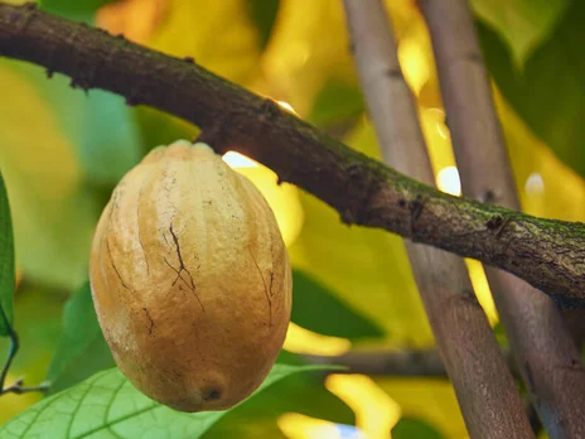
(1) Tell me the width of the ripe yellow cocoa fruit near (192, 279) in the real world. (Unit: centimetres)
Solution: around 10.6 cm
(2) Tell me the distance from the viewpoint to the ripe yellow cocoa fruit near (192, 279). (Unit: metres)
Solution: around 0.651 m
